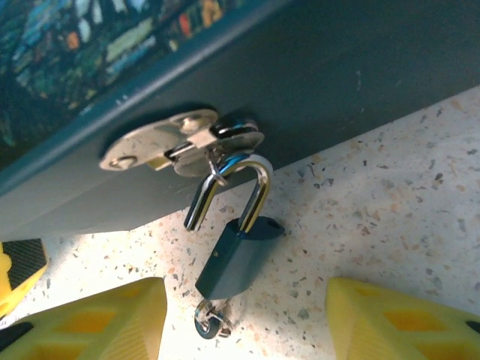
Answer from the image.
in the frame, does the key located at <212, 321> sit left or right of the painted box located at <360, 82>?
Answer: Left.
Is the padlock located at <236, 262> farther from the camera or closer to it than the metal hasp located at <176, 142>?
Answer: Farther.
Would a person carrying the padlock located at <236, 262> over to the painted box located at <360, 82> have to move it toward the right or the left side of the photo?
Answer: Right.
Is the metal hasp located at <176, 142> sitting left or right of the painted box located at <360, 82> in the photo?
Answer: Left.
